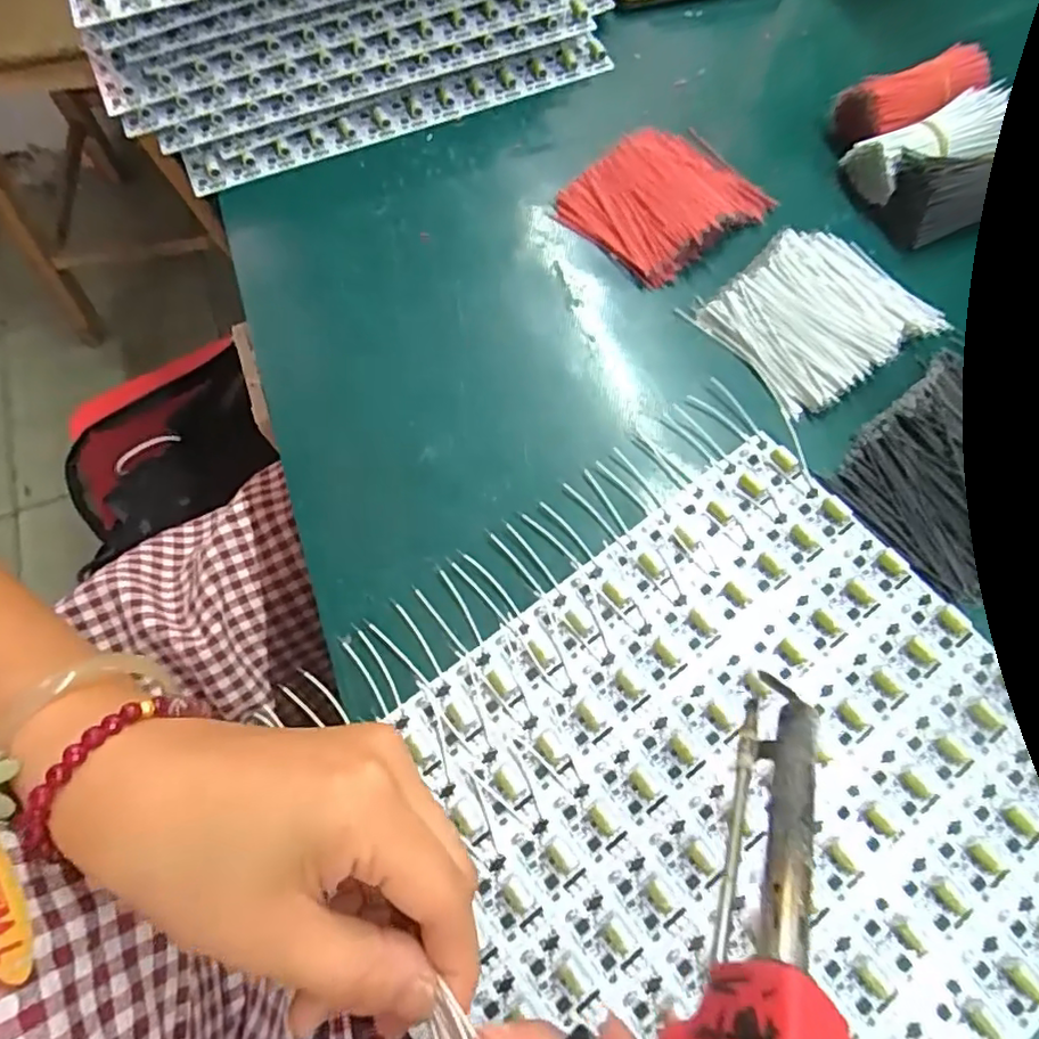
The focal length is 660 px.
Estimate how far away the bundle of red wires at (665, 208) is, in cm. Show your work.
Edge pixels: (554, 208), (776, 204)
Physical size ≈ 13.5 cm
Size in pixels = √((776 - 554)² + (208 - 204)²) = 222 px
Depth = focal length · physical size / size in pixels = 660 · 13.5 / 222 = 40.1 cm
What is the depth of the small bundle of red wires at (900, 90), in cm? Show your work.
Edge pixels: (831, 122), (990, 63)
Physical size ≈ 10.6 cm
Size in pixels = √((990 - 831)² + (122 - 63)²) = 170 px
Depth = focal length · physical size / size in pixels = 660 · 10.6 / 170 = 41.2 cm
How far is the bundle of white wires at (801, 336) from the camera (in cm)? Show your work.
Edge pixels: (784, 415), (921, 298)
Physical size ≈ 9.9 cm
Size in pixels = √((921 - 784)² + (415 - 298)²) = 180 px
Depth = focal length · physical size / size in pixels = 660 · 9.9 / 180 = 36.3 cm
